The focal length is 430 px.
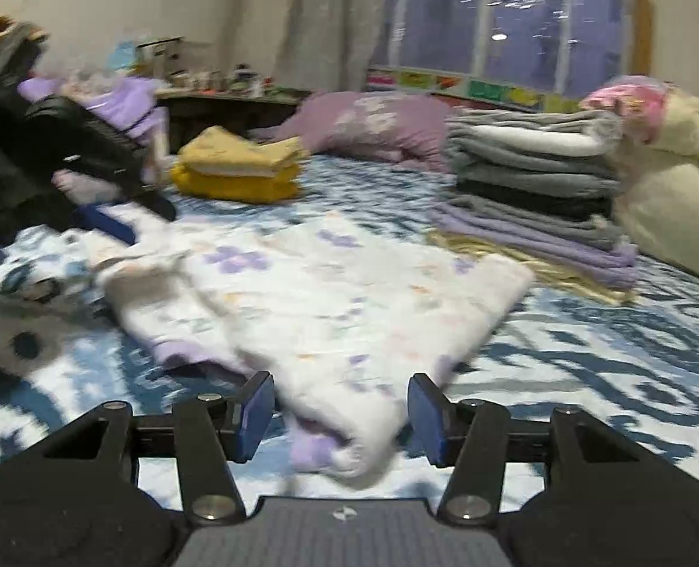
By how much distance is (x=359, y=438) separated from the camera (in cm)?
17.9

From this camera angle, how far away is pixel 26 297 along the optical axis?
28.2cm

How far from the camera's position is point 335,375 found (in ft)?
0.685

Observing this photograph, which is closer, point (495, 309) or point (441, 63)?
point (495, 309)

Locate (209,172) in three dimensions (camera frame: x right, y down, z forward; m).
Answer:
(-0.212, -0.168, 0.619)

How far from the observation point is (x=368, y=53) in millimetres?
1807

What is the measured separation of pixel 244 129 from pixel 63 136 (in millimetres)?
1942

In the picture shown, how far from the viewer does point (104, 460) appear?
6.3 centimetres

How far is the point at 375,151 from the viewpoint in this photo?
54.43 inches

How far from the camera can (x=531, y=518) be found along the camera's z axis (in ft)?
0.167

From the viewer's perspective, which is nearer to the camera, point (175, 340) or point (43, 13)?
point (175, 340)

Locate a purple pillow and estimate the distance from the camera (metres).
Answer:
(370, 118), 1.359 metres

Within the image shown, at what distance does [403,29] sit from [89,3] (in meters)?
1.432

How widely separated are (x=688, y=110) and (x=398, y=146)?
91.9 cm

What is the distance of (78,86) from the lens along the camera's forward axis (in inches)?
47.98

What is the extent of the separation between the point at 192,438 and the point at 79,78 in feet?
5.721

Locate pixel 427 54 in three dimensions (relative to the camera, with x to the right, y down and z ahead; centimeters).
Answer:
(35.4, -103.2, 174.5)

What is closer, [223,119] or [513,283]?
[513,283]
